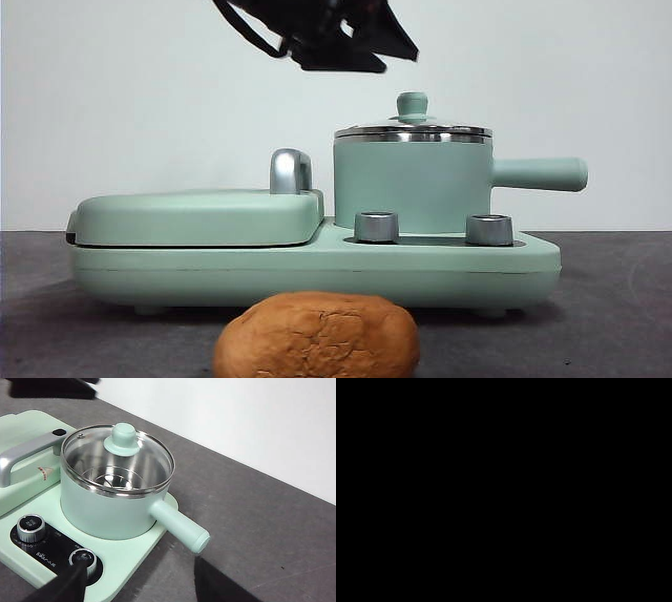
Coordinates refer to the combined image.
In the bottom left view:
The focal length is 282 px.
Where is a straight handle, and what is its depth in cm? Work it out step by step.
Location: (179, 526)
Opposite edges: (153, 502), (204, 546)
Size in pixels = sqrt((204 - 153)^2 + (546 - 502)^2) = 67 px
True size: about 8.4 cm
Distance = focal length * true size / size in pixels = 282 * 8.4 / 67 = 35.4 cm
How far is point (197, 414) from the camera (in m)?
0.749
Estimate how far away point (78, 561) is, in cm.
33.4
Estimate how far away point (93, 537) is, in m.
0.389
